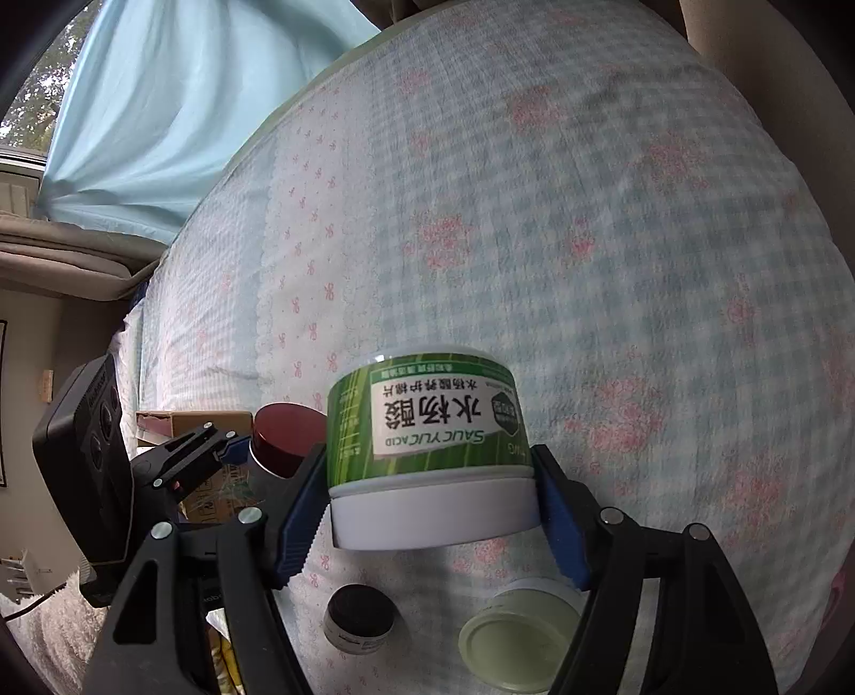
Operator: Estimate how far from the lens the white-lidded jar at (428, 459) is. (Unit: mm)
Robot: 77
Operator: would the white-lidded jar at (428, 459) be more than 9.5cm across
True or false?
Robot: False
